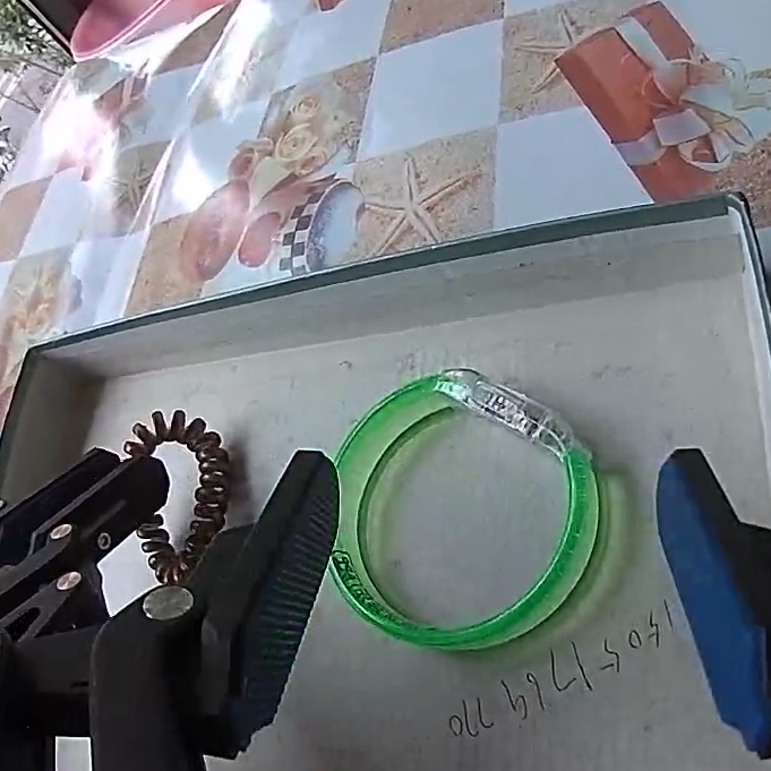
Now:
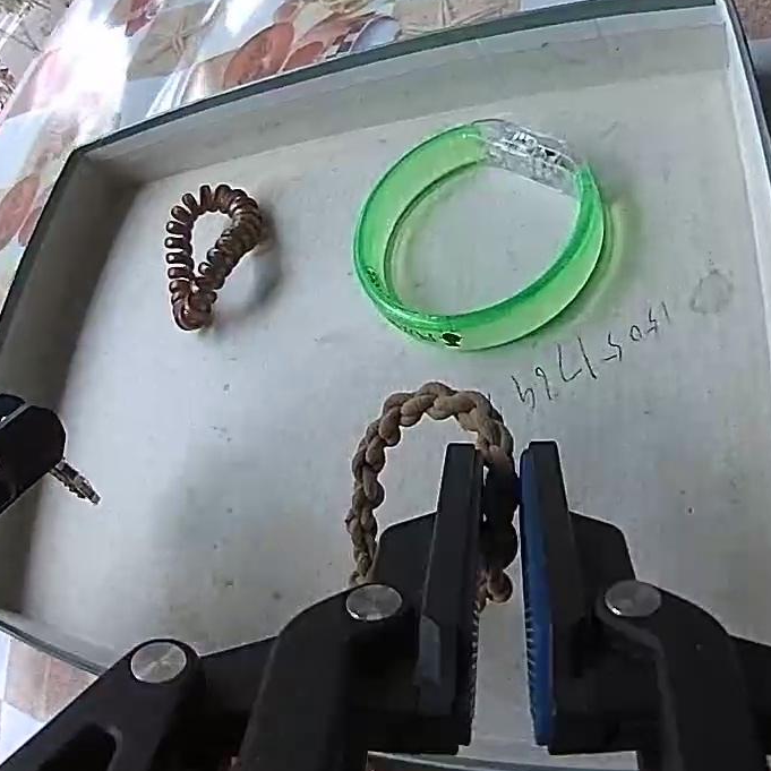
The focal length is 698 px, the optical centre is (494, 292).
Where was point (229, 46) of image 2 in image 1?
[184, 208]
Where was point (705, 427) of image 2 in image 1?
[708, 741]
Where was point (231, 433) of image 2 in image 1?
hidden
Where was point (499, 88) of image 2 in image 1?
[474, 310]
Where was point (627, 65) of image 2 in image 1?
[623, 281]
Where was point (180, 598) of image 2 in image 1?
out of view
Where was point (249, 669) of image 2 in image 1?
on the gripper
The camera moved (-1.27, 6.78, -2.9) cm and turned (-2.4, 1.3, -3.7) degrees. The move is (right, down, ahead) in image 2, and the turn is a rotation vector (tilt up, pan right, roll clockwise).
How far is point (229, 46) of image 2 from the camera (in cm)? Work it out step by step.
In image 1: (184, 208)
Lens distortion: too large to triangulate
Depth by eye ≈ 34.1 cm
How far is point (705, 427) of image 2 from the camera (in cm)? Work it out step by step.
In image 1: (708, 741)
Lens distortion: too large to triangulate
Depth by eye ≈ 16.6 cm
